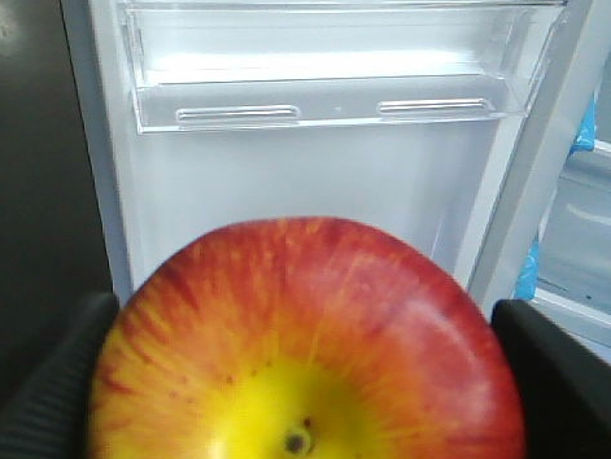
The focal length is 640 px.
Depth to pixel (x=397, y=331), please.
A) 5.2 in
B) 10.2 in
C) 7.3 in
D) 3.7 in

D

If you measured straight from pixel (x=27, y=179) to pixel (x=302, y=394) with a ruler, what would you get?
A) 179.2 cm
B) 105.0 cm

A

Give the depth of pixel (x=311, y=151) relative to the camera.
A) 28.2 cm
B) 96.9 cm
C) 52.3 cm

C

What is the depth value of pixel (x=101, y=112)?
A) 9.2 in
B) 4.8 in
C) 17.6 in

C

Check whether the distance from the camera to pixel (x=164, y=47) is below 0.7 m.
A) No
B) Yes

B

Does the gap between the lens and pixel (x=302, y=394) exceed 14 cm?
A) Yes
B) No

B

